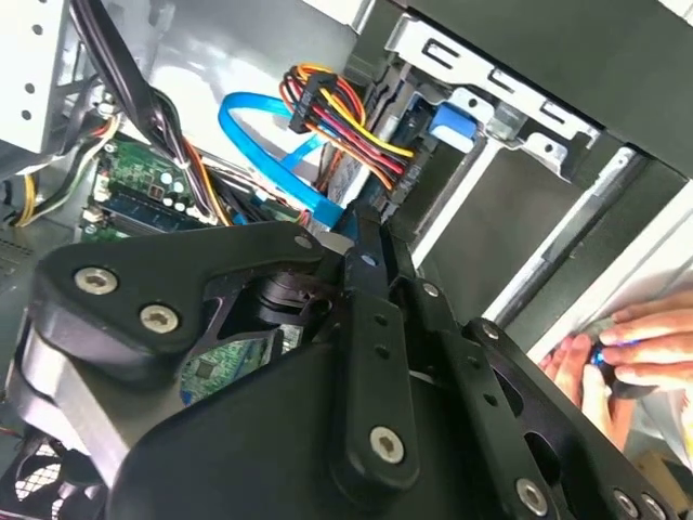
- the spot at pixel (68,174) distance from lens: 31.0 centimetres
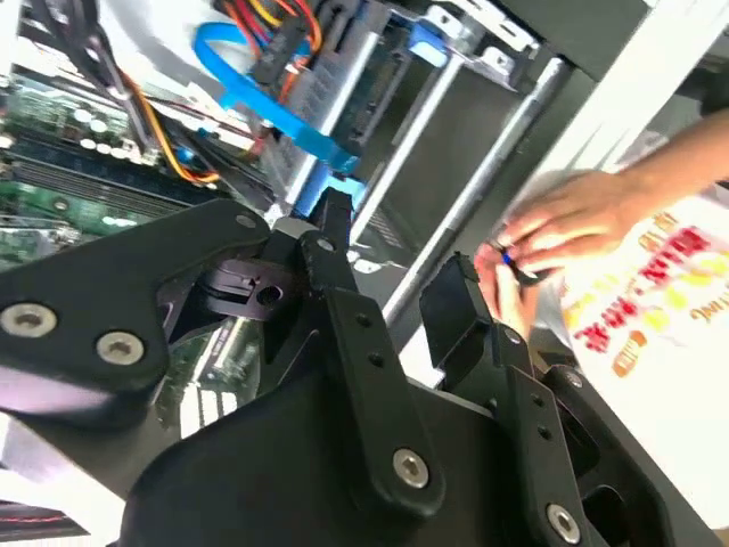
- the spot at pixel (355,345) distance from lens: 7.9 centimetres
